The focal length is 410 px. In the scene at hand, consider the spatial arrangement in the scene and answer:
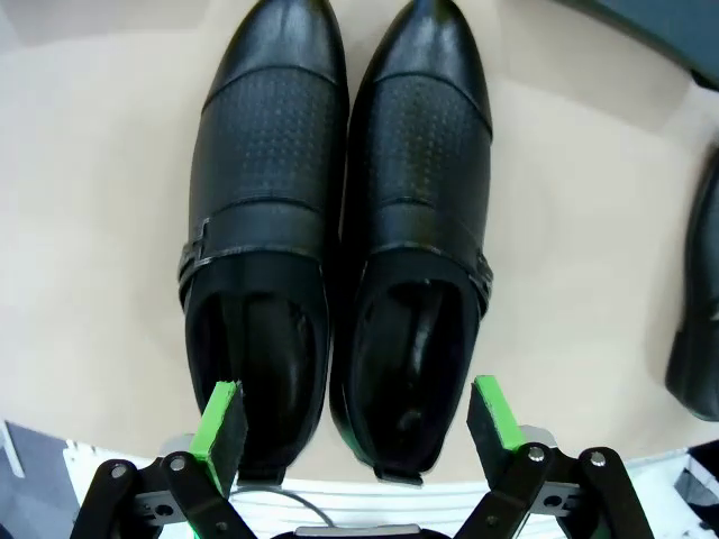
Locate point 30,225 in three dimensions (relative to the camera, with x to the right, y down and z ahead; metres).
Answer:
(-0.233, -0.036, 0.222)

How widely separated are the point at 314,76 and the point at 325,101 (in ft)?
0.05

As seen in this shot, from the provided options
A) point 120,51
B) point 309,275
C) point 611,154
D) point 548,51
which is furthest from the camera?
point 611,154

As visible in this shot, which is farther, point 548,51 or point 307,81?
point 548,51

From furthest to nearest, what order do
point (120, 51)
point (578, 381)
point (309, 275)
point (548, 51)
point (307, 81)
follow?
point (578, 381)
point (548, 51)
point (120, 51)
point (307, 81)
point (309, 275)

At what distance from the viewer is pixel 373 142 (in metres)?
0.19

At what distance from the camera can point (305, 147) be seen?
17.7 centimetres

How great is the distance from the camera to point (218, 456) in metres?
0.10

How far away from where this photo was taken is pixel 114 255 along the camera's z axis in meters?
0.24

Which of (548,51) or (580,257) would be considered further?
(580,257)

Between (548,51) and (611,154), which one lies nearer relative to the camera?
(548,51)

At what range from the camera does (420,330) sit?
0.18m

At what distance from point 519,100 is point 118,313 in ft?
1.01

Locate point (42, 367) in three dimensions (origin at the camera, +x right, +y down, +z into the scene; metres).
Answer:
(-0.248, 0.072, 0.245)

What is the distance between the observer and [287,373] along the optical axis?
173 millimetres

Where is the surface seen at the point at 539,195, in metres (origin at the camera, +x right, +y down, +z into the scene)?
(0.126, -0.056, 0.262)

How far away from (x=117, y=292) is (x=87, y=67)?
15.6cm

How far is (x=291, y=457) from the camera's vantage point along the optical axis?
18.6 cm

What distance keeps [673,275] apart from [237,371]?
0.36 meters

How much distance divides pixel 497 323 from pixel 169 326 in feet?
0.75

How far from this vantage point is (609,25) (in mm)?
235

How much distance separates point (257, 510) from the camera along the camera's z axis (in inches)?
18.12

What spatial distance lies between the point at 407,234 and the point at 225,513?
12.4 centimetres
